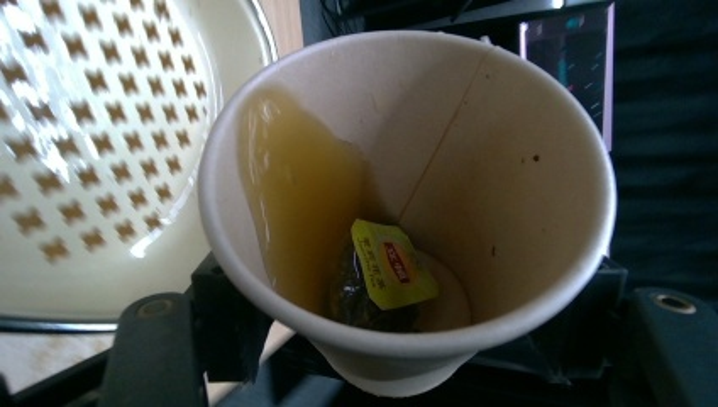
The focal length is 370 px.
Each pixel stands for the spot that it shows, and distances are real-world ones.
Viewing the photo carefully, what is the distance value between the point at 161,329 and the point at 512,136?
81 millimetres

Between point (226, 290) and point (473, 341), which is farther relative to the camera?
point (226, 290)

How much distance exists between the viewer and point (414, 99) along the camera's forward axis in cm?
9.5

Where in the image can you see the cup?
[407, 204]

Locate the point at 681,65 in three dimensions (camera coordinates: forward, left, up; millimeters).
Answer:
(1156, -1026, 440)

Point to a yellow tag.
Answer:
[390,263]

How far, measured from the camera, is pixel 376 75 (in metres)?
0.090

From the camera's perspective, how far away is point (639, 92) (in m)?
1.244

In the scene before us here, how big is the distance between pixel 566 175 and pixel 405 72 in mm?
44

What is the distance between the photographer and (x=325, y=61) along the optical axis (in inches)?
3.31

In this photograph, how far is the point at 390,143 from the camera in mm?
108

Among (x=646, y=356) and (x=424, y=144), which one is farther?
(x=424, y=144)

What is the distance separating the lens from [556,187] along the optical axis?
74mm

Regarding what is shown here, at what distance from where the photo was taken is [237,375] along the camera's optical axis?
7.4cm

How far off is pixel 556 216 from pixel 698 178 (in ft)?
4.854

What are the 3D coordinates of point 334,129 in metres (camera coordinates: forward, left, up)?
(0.096, 0.006, 0.020)

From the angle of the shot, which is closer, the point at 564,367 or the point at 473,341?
the point at 473,341

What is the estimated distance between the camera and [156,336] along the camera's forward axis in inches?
2.33
